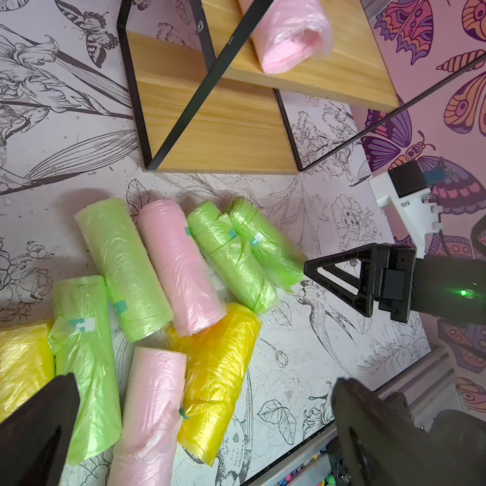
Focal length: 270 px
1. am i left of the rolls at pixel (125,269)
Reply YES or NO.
NO
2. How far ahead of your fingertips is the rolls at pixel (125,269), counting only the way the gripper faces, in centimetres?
approximately 16.0 centimetres
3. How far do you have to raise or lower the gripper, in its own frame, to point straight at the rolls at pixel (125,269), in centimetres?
down by 5.6 centimetres
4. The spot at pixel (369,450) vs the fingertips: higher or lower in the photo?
lower
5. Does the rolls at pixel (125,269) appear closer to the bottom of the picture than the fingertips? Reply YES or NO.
NO
